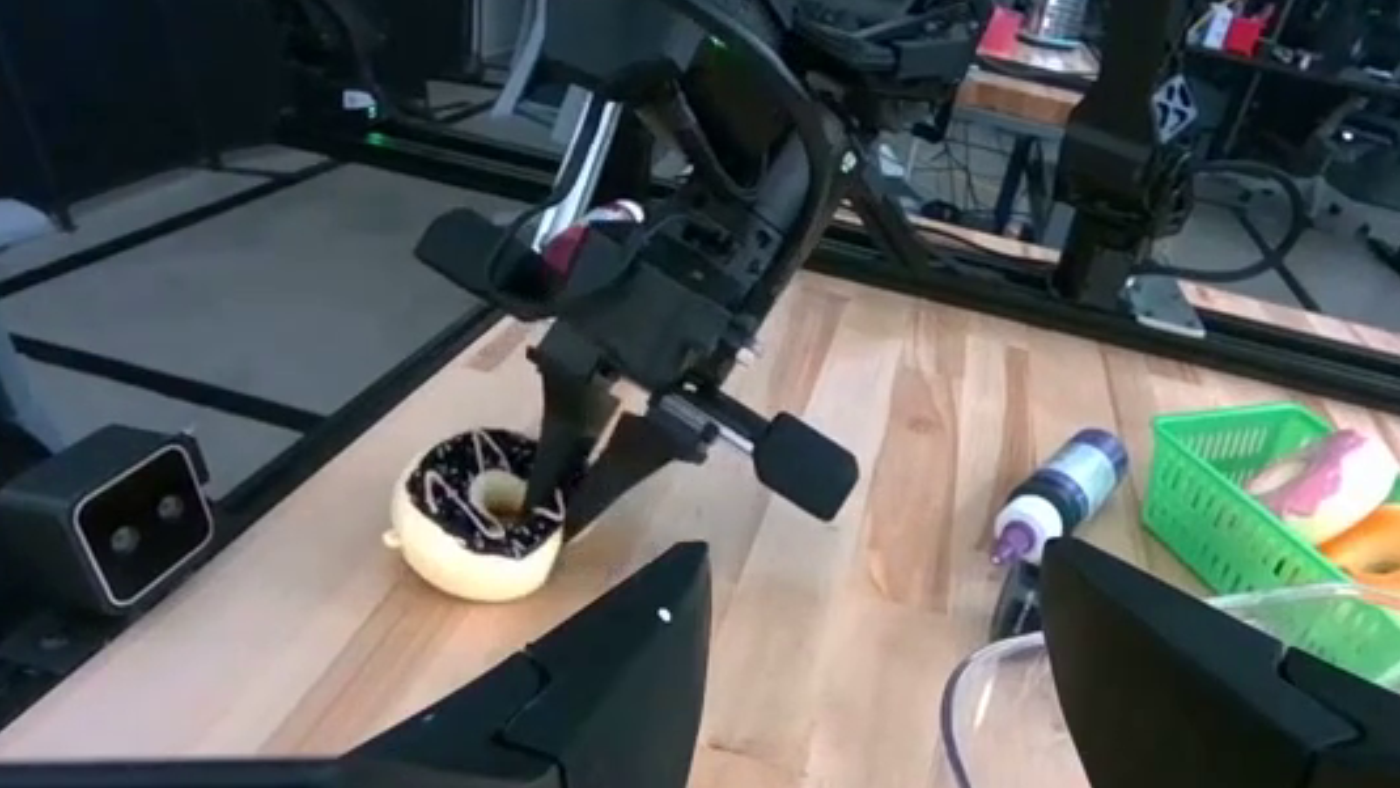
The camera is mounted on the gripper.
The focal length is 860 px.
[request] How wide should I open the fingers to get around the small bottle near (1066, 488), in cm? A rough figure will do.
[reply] around 3 centimeters
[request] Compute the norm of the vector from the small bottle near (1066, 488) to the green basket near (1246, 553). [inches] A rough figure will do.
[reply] around 3 inches
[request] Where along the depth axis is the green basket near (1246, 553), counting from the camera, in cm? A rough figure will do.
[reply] around 37 centimeters
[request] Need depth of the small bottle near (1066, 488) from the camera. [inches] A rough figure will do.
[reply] around 16 inches
